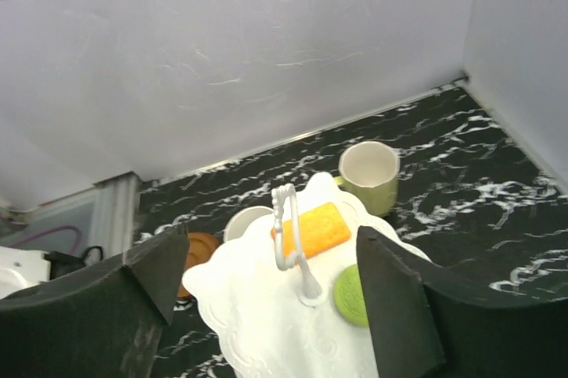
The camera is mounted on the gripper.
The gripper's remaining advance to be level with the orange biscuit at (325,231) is 2.5 inches.
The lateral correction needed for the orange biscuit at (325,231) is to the right.
